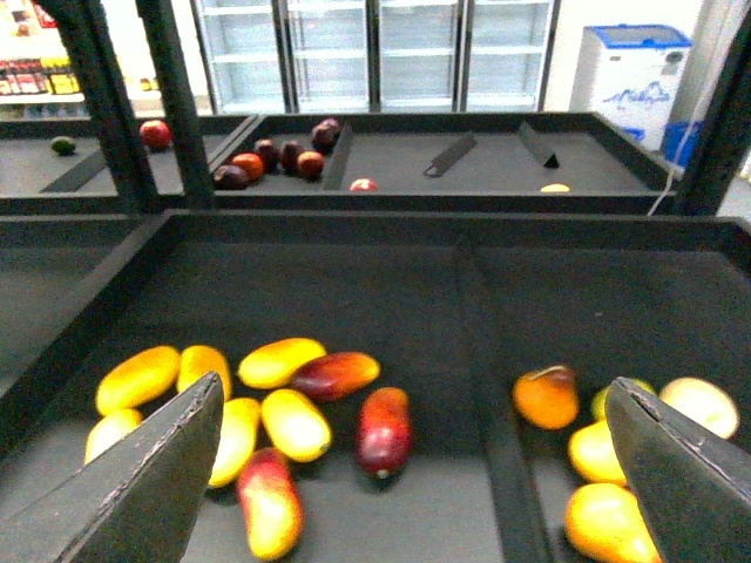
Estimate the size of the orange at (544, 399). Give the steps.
True span ~ 7.5 cm
Endpoints: (514, 404), (577, 394)
Apparent span = sqrt((577 - 514)**2 + (404 - 394)**2) = 64 px
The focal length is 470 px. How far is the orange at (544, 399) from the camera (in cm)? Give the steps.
Distance from the camera = focal length * true span / apparent span = 470 * 7.5 / 64 = 55.1 cm
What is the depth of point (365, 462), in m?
0.503
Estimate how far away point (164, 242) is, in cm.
92.4
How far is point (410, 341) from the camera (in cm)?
71.8
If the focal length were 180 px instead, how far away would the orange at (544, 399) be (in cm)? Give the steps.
Distance from the camera = focal length * true span / apparent span = 180 * 7.5 / 64 = 21.1 cm
